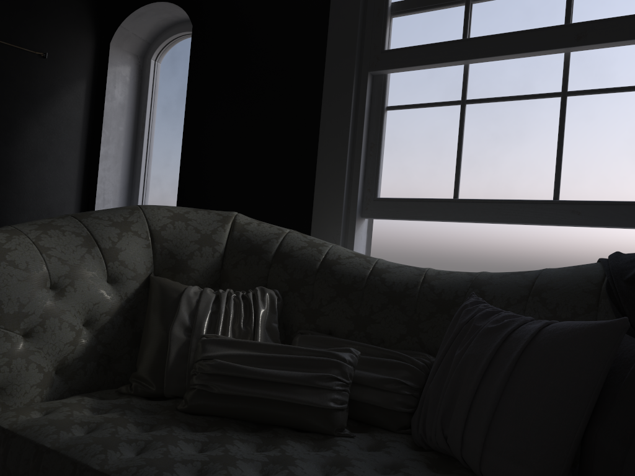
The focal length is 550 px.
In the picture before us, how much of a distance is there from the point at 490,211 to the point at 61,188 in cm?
293

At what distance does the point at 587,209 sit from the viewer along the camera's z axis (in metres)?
2.21

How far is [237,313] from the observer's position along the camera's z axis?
1.99m

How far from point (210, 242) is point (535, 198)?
4.53 ft

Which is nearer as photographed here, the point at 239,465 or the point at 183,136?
the point at 239,465

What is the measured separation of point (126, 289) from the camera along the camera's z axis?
2.06 meters

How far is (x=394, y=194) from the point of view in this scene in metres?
2.69

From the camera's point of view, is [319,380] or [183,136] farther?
[183,136]

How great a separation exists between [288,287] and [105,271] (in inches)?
26.8

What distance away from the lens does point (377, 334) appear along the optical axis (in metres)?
1.94

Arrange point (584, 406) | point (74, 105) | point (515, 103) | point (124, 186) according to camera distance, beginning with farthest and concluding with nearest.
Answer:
point (124, 186), point (74, 105), point (515, 103), point (584, 406)

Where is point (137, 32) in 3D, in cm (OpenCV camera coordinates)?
(-133, -160, 406)

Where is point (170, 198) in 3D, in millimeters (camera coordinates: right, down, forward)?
(-1080, -376, 4049)

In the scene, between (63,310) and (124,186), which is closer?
(63,310)

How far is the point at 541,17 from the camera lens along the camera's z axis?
232 centimetres

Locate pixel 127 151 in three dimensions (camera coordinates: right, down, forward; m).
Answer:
(-1.44, -0.74, 4.18)

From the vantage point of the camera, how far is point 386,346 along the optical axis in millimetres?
1919

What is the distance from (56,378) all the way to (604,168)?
2199 millimetres

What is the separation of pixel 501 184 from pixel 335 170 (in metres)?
0.80

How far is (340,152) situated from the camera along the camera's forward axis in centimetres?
274

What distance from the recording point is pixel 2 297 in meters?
1.70

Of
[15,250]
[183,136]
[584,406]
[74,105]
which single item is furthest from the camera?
[74,105]

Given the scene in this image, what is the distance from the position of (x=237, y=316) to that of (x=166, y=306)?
26 cm
